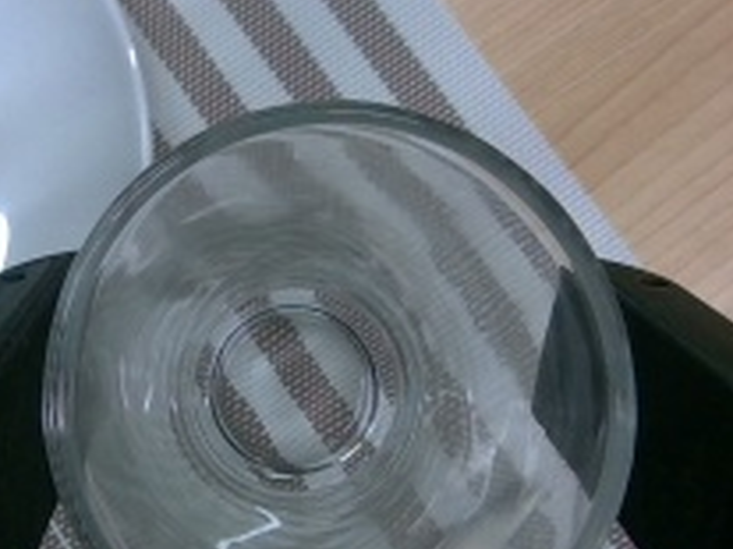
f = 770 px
Q: Tell which is farther away: the spot at (653, 185) or the spot at (260, 377).
A: the spot at (653, 185)
Q: Please verify whether the lens is less than 5cm from the spot at (656, 508). Return a boolean.
A: false
Q: From the camera, how far is the spot at (603, 65)?
A: 21.7cm
Q: Report the depth value at the spot at (727, 472).
A: 7.8cm
Q: What's the range from the camera to the spot at (727, 47)?
A: 22.2cm
